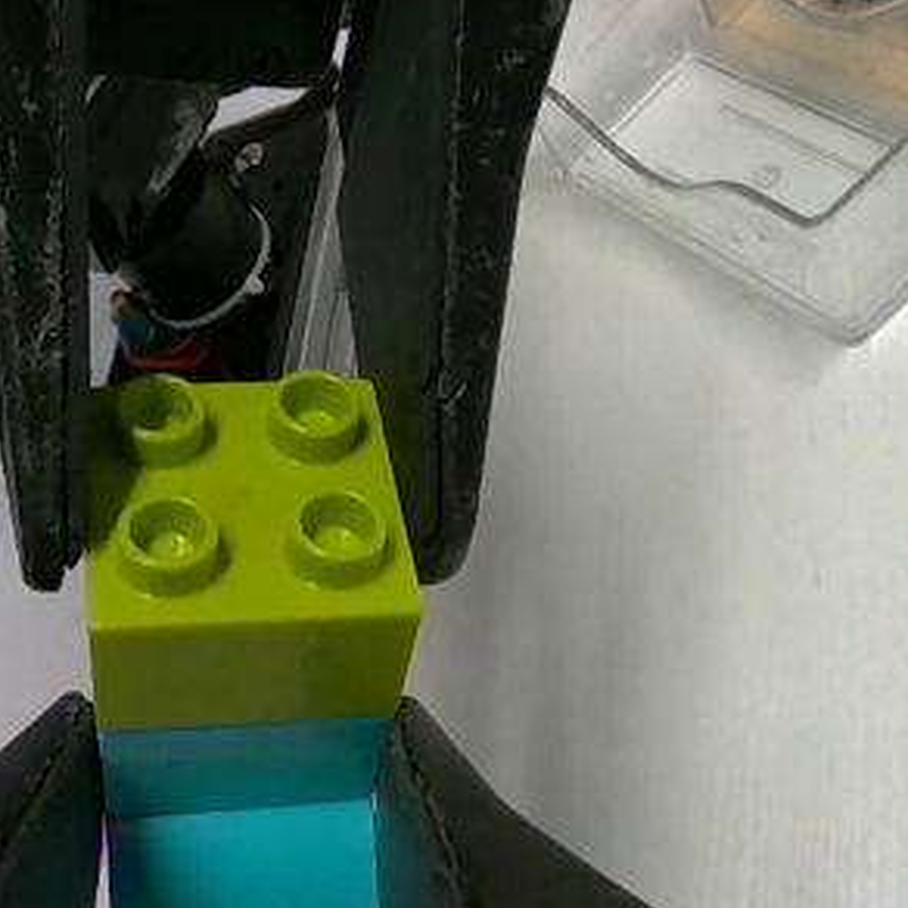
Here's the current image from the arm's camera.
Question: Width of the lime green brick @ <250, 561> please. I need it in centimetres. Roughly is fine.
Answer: It's about 3 centimetres across.

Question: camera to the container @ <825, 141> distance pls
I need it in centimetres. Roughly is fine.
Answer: Approximately 43 centimetres.

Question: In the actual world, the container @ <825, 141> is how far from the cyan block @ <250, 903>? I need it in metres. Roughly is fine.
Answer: Best guess: 0.39 metres.

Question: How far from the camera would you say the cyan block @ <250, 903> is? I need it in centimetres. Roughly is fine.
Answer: I'd say 14 centimetres.

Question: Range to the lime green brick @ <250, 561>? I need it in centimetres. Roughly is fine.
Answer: Estimated at 12 centimetres.

